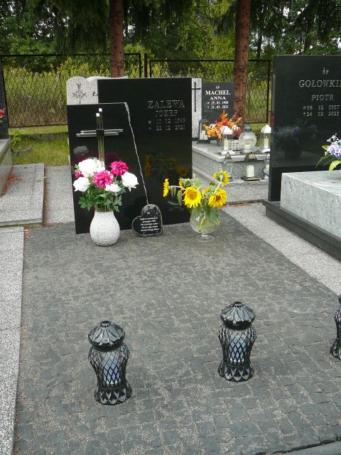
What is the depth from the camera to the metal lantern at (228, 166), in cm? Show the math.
Edges: (230, 154), (229, 181)
Physical size across the line of sight ~ 26.8 cm
Size in the image = sqrt((230 - 229)**2 + (181 - 154)**2) = 27 px
Focal length ~ 460 px
Distance from the camera = focal length * physical size / size in the image = 460 * 26.8 / 27 = 456.6 cm
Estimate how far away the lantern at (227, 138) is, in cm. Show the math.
Edges: (225, 126), (225, 154)
Physical size across the line of sight ~ 29.7 cm
Size in the image = 154 - 126 = 28 px
Distance from the camera = focal length * physical size / size in the image = 460 * 29.7 / 28 = 487.9 cm
